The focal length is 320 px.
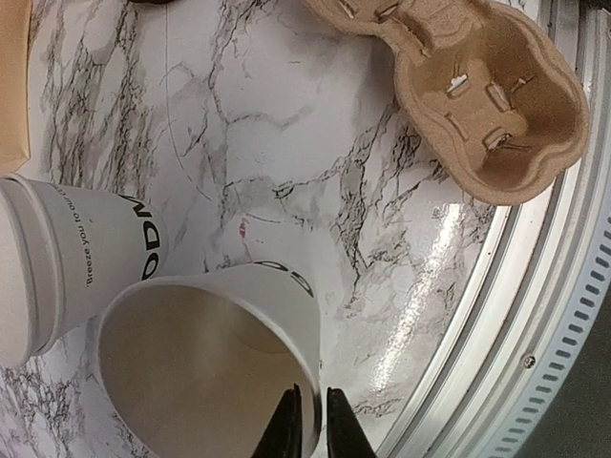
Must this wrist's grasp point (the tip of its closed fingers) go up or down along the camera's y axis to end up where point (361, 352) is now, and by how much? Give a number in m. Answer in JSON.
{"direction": "down", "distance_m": 0.023}

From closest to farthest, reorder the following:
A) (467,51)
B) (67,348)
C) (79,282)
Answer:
(79,282), (467,51), (67,348)

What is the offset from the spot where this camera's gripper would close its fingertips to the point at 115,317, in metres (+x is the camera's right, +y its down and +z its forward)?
(-0.070, -0.024, 0.004)

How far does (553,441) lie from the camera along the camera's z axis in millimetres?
192

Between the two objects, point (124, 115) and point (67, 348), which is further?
point (67, 348)

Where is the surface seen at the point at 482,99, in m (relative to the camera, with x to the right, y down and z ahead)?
(0.108, -0.085, 0.171)

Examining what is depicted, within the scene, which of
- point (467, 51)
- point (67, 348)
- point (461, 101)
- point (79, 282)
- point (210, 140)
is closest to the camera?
point (79, 282)

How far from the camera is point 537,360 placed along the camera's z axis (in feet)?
0.615

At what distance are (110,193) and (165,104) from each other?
0.247ft

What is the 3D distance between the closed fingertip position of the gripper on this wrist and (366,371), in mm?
120

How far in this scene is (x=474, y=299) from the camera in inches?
7.44

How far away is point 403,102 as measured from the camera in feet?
0.459

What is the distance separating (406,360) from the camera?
197mm

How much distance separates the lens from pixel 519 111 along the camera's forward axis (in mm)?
165

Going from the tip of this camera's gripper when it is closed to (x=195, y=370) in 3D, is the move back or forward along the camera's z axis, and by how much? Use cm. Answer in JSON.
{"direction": "forward", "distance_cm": 5.2}

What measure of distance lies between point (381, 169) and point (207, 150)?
111 mm

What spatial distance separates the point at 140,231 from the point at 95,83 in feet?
0.487

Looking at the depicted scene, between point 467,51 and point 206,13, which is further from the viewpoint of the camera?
point 206,13

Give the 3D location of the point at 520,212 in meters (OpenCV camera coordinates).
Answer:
(0.137, -0.015, 0.180)

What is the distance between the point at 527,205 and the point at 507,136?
0.154ft

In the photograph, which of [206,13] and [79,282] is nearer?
[79,282]

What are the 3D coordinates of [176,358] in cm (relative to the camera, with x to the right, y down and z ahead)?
(-6.5, 5.9, 13.9)

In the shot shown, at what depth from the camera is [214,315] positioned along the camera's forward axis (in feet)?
0.555

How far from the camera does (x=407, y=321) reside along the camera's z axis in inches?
7.65

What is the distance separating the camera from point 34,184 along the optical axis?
0.105 m

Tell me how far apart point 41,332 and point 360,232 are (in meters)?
0.173

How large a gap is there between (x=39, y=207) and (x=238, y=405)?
0.127m
